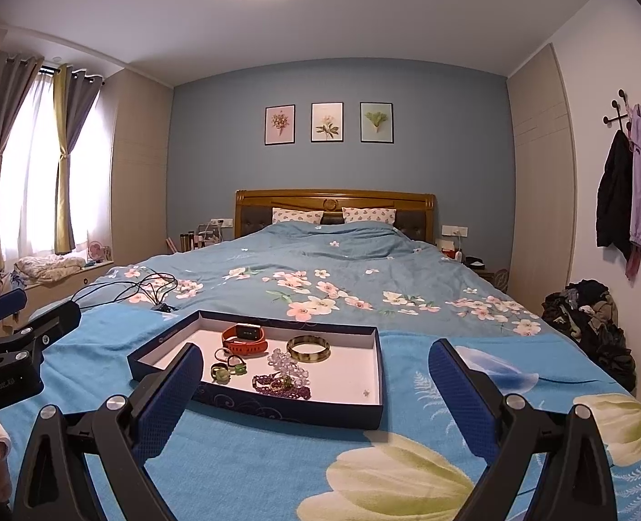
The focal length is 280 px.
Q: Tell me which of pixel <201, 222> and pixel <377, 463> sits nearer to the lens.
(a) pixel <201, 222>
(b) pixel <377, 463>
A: b
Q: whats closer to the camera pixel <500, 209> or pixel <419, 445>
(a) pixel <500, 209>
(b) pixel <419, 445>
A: b
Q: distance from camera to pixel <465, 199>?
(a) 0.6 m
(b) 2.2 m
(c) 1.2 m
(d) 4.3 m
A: b
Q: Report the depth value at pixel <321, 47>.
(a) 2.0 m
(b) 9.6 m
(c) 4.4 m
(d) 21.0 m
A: a
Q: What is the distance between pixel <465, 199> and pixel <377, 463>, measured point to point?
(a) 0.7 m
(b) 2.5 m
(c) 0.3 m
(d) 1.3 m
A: b
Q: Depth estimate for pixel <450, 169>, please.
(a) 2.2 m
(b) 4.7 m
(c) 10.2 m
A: a
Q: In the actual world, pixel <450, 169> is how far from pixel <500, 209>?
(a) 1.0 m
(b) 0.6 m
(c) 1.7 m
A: b
